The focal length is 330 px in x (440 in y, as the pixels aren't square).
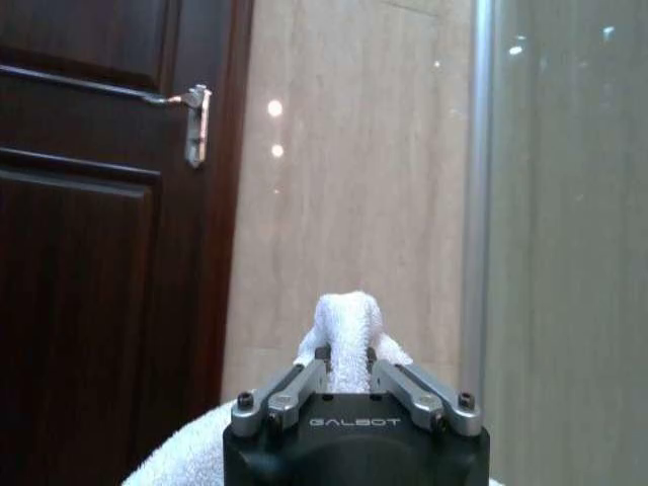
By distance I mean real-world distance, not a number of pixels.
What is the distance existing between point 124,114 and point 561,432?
1.162 meters

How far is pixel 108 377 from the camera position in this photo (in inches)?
28.13

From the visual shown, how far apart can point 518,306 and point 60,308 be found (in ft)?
3.315

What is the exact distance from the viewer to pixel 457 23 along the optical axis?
2.524ft

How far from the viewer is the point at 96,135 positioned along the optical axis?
0.733m

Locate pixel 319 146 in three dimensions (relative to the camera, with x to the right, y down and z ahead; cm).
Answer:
(-1.9, -16.6, 70.8)

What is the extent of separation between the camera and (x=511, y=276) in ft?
2.339

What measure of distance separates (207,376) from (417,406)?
0.578 m

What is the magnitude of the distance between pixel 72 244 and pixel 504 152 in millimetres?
970

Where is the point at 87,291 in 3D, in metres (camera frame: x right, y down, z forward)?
(-0.532, 0.070, 0.716)

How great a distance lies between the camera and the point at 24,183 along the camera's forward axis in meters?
0.709

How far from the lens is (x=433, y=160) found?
0.743m

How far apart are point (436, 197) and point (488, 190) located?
109 mm

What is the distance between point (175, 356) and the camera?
2.404 ft

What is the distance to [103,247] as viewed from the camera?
0.724m

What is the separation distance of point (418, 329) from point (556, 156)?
0.481 meters

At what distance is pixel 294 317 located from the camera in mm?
680

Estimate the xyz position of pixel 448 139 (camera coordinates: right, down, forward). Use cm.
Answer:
(27.4, -18.8, 75.0)
